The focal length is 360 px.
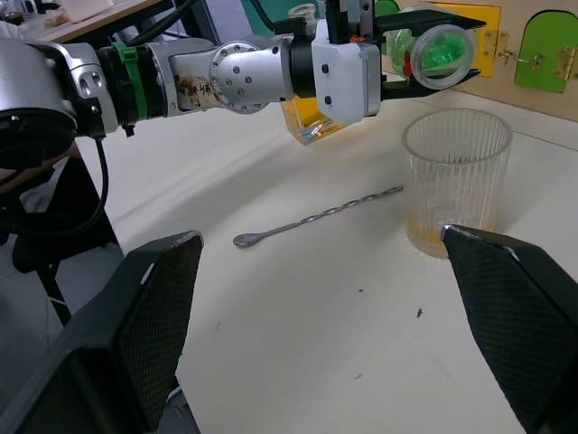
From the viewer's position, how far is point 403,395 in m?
0.212

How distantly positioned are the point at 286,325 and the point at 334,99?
166 mm

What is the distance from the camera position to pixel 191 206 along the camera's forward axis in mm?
395

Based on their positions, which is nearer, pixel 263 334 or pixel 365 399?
pixel 365 399

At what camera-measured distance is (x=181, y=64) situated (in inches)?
11.11

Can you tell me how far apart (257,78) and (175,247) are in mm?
222

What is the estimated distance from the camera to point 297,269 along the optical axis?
0.982 feet

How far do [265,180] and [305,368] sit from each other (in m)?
0.219

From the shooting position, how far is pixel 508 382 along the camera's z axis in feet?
0.243

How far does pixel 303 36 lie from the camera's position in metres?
0.268

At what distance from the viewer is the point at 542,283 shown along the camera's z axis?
6.5 centimetres

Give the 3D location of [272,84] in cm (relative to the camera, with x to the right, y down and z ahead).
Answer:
(-1.4, -10.1, 27.5)

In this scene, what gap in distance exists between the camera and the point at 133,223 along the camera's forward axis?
39.5 cm

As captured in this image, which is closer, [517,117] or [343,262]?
[343,262]

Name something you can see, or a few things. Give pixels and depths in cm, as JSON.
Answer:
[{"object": "square bottle", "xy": [312, 125], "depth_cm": 42.7}]

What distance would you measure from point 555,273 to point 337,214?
0.268m

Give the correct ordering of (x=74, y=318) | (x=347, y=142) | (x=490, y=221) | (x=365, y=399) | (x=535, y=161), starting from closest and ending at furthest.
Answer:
(x=74, y=318) < (x=365, y=399) < (x=490, y=221) < (x=535, y=161) < (x=347, y=142)

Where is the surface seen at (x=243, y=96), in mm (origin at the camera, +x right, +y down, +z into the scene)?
(-37, -96, 285)
